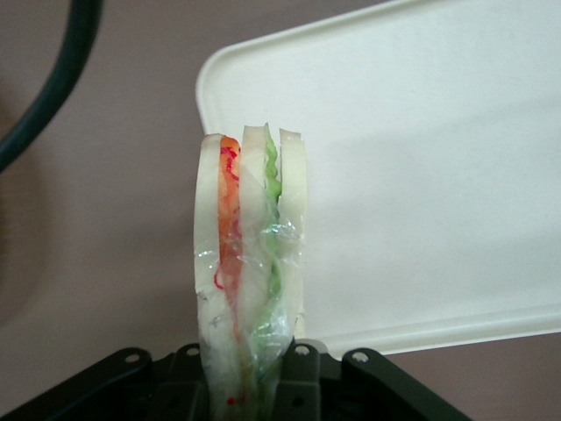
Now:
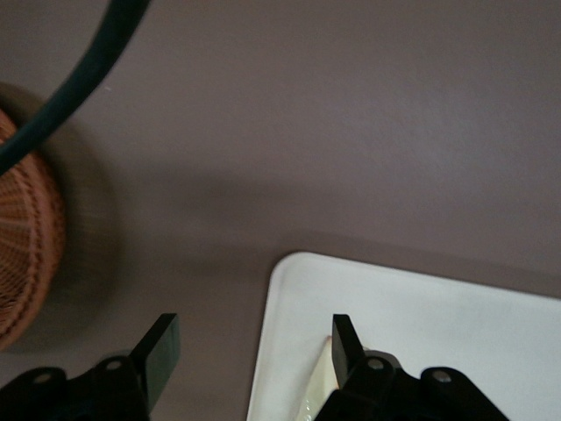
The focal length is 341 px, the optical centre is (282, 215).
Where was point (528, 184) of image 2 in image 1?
out of view
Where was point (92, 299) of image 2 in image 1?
[29, 236]
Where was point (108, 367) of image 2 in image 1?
on the gripper
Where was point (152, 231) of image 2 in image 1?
[50, 122]
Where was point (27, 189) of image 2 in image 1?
out of view
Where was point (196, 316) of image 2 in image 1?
[143, 204]
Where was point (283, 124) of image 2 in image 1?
out of view
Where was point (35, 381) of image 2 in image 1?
on the gripper
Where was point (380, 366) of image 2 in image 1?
on the gripper
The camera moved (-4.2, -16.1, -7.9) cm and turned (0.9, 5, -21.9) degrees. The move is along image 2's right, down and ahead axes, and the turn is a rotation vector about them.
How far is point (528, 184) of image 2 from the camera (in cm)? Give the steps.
Same point in image 1: out of view, so can't triangulate
Depth: about 30.6 cm
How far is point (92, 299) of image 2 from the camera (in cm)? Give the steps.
Same point in image 1: (29, 236)
Lens distortion: small
Corrected for the turn = (29, 236) rotated by (-0.9, -5, 21.9) degrees = (-9, 134)
Disparity in y = 134 - 299 = -165 px
Pixels from centre = 134 - 215 = -81 px
Depth = (focal length * move down - pixels from centre * move ahead) / disparity = (341 * (-16.1) - (-81) * (-7.9)) / (-165) = (-5490.1 - 639.9) / (-165) = -6130 / (-165) = 37.2 cm
